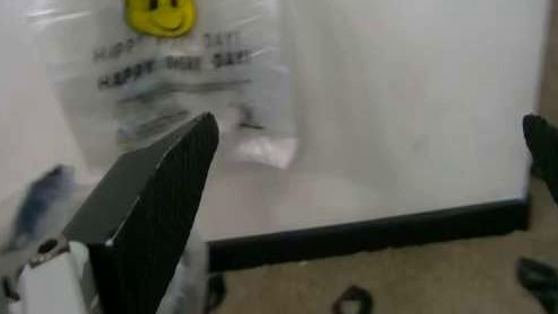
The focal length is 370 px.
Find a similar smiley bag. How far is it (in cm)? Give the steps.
Pixel: (155, 14)
Endpoints: (26, 6), (281, 6)
Size in the image = 281 - 26 = 255 px
True size ≈ 30.2 cm
Distance from the camera = focal length * true size / size in the image = 370 * 30.2 / 255 = 43.8 cm
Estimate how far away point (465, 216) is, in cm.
62.0
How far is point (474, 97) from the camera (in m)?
0.54
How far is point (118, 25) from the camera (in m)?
0.45
